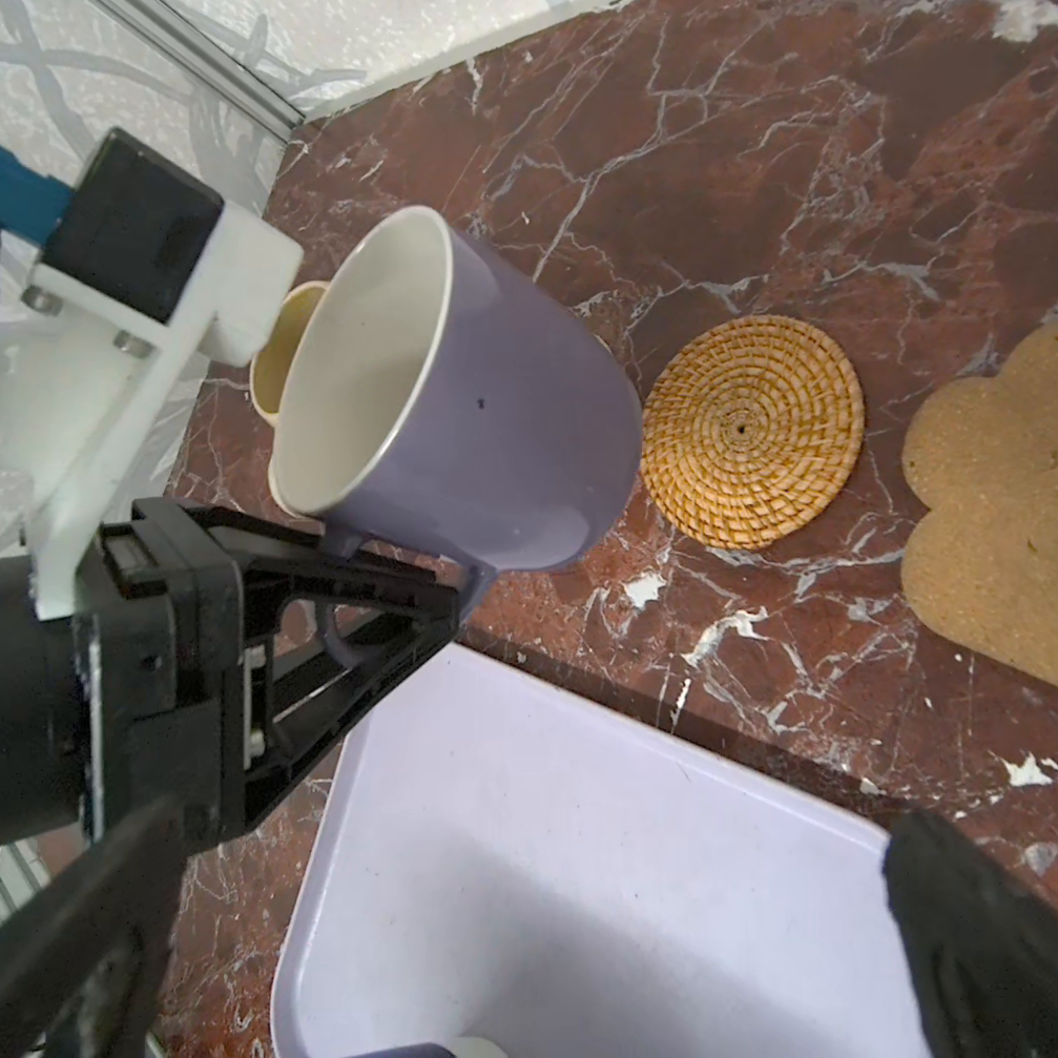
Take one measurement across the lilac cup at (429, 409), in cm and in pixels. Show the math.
True span ~ 11.6 cm
Opposite edges: (311, 318), (598, 541)
Span in the image = sqrt((598 - 311)**2 + (541 - 318)**2) = 363 px
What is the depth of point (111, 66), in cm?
69.7
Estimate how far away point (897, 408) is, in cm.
29.8
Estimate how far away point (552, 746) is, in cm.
34.5
